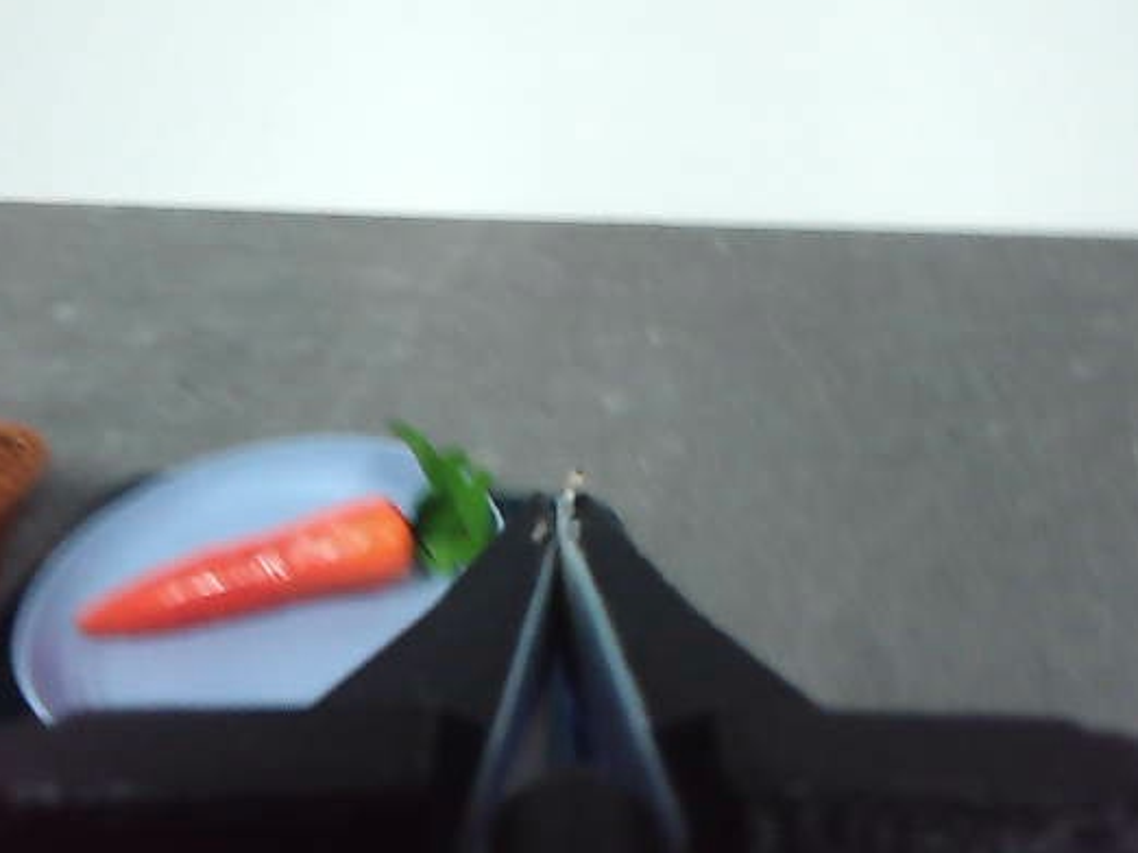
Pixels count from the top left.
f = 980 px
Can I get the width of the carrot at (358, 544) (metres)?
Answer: 0.029 m
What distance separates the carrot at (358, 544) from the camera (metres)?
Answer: 0.417 m
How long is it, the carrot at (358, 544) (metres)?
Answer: 0.139 m
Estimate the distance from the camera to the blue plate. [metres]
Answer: 0.408 m
